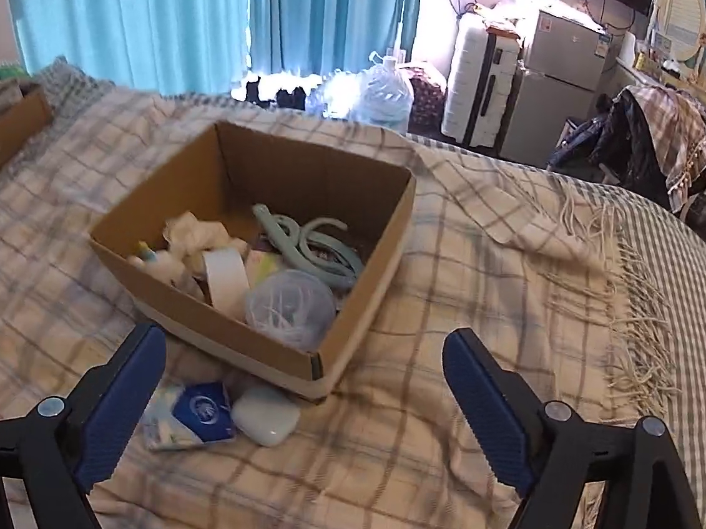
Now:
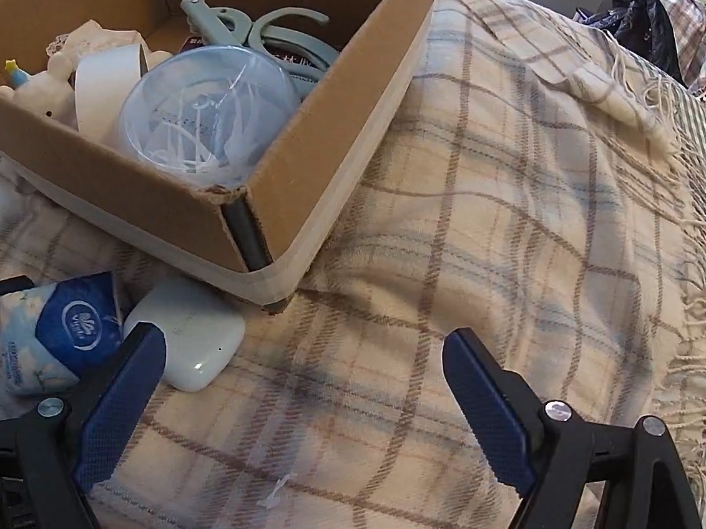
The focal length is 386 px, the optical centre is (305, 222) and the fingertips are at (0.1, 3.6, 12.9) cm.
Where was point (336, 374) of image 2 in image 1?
[353, 435]
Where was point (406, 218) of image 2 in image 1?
[394, 349]
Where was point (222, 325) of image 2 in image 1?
[287, 411]
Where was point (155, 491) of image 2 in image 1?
[255, 494]
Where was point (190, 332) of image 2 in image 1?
[270, 415]
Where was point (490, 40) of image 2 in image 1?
[459, 215]
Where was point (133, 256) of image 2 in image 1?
[231, 371]
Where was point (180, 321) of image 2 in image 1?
[265, 409]
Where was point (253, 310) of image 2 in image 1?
[305, 404]
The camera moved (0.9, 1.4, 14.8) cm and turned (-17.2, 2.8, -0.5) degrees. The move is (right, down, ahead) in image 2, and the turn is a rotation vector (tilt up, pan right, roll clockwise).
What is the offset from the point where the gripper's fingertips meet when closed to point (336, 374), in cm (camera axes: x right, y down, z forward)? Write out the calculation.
In image 1: (353, 435)
Lens distortion: too large to triangulate
Depth ≈ 16.1 cm
Right of the camera ≈ 1.4 cm
Down from the camera ≈ 6.7 cm
From the fingertips = (right, down, depth) - fingertips = (1.4, 6.7, 16.1) - (0.1, 3.6, 12.9) = (1.3, 3.1, 3.2) cm
If I closed now, would that point be between the fingertips? no
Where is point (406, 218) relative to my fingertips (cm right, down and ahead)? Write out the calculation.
In image 1: (394, 349)
Lens distortion: too large to triangulate
Depth ≈ 18.6 cm
Right of the camera = (x - centre x) × depth / focal length = (406 - 305) × 18.6 / 386 = 4.9 cm
Down from the camera = (y - centre y) × depth / focal length = (218 - 222) × 18.6 / 386 = -0.2 cm
From the fingertips = (right, down, depth) - fingertips = (4.9, -0.2, 18.6) - (0.1, 3.6, 12.9) = (4.8, -3.8, 5.7) cm
If I closed now, would that point be between the fingertips? no
